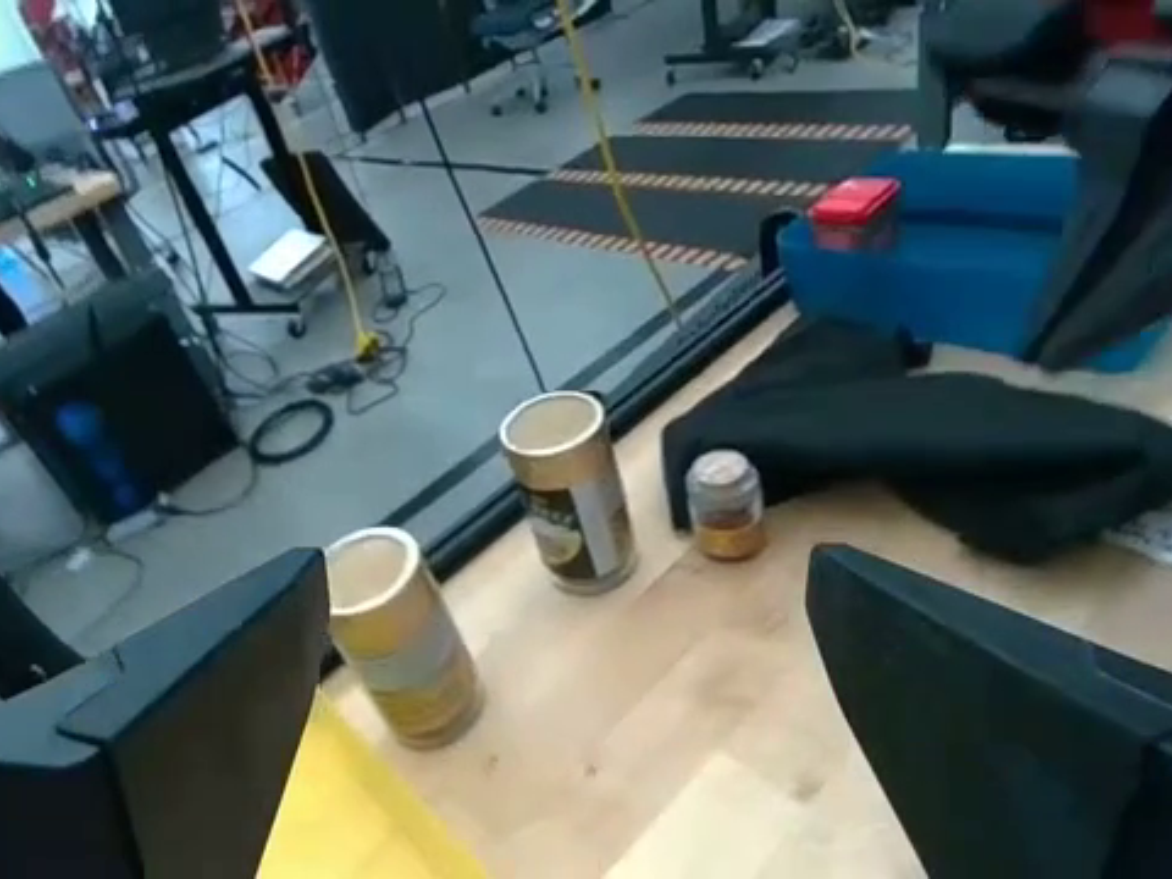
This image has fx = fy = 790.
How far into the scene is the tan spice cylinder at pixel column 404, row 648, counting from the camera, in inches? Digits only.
15.0
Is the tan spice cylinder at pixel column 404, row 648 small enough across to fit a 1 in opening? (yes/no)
no
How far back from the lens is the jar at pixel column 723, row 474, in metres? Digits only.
0.444
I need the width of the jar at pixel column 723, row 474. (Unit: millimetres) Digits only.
40
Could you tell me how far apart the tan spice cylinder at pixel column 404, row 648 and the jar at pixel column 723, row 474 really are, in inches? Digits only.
7.9
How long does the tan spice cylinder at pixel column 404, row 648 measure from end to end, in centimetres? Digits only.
12.4
